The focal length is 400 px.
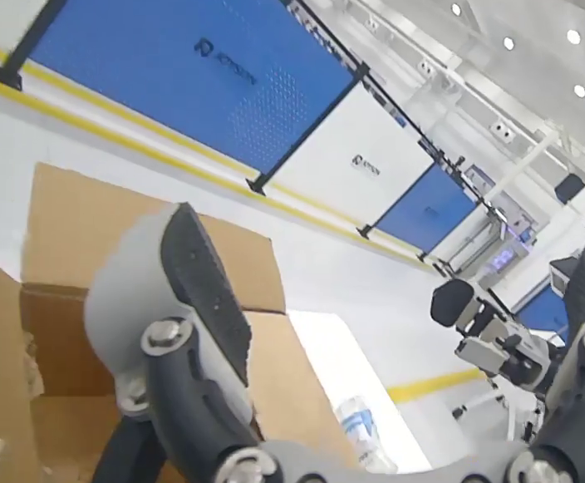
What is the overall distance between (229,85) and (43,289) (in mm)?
2116

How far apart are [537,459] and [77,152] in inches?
84.34

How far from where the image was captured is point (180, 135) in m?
2.438

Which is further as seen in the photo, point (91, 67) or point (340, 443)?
point (91, 67)

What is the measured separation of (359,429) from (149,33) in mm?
1978

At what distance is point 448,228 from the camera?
4.305m

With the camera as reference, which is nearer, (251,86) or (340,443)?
(340,443)

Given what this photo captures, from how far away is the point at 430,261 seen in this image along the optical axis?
468.1cm

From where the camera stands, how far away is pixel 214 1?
193.3 centimetres

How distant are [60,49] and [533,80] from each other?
673.5cm

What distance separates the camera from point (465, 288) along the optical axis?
1.356 feet

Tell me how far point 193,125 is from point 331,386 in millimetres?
1963

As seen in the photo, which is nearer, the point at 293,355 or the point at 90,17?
the point at 293,355

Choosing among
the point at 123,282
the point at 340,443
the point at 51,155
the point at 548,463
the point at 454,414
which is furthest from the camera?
the point at 454,414

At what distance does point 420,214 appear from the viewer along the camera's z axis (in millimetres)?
3897

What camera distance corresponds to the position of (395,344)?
2.724 m

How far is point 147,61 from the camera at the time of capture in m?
2.078

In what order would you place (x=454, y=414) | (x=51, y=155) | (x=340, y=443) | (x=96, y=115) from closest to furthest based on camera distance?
(x=340, y=443) → (x=51, y=155) → (x=96, y=115) → (x=454, y=414)

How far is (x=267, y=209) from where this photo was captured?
286.5cm

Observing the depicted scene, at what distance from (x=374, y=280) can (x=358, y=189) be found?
778 mm

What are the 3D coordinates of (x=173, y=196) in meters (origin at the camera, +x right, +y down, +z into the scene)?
(-0.588, -0.231, 2.183)

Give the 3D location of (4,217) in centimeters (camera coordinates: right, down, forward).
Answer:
(-89.6, -8.0, 145.7)

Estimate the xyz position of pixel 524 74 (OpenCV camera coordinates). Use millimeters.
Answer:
(3947, -2911, 5995)
